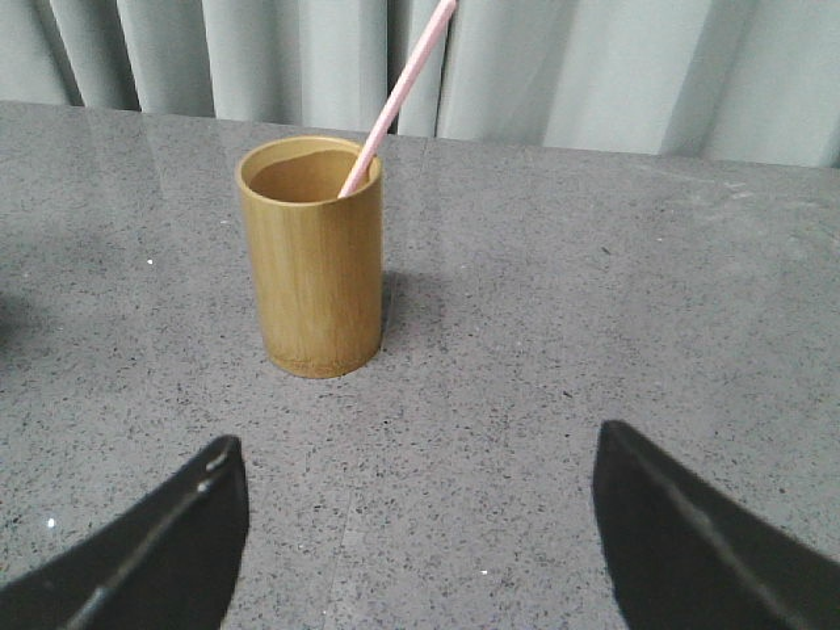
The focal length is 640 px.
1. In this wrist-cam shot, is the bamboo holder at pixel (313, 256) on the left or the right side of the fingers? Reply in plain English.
With respect to the fingers, the bamboo holder at pixel (313, 256) is located on the left.
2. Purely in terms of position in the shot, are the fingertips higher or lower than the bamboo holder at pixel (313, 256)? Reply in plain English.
In the shot, the fingertips appear lower than the bamboo holder at pixel (313, 256).
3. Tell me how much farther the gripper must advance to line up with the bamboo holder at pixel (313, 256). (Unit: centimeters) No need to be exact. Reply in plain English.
Along where the gripper points, the separation between its tips and the bamboo holder at pixel (313, 256) is 24 cm.
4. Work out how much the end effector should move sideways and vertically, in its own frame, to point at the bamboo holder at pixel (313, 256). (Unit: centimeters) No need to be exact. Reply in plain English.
The in-plane displacement from the gripper axis to the bamboo holder at pixel (313, 256) amounts to 6 cm to the left and 3 cm down.
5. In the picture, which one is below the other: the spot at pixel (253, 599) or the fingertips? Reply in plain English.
In the picture, the spot at pixel (253, 599) is below the fingertips.
